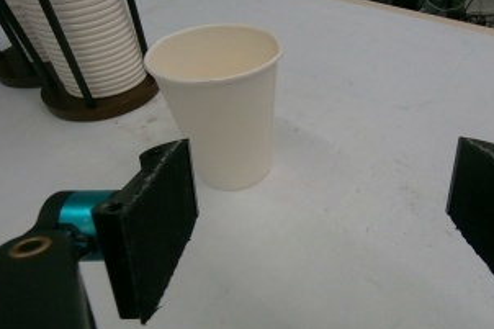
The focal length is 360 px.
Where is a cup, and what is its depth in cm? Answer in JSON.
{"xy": [218, 107], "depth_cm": 19.1}
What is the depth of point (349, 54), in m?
0.388
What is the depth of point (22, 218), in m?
0.235
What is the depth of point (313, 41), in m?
0.412
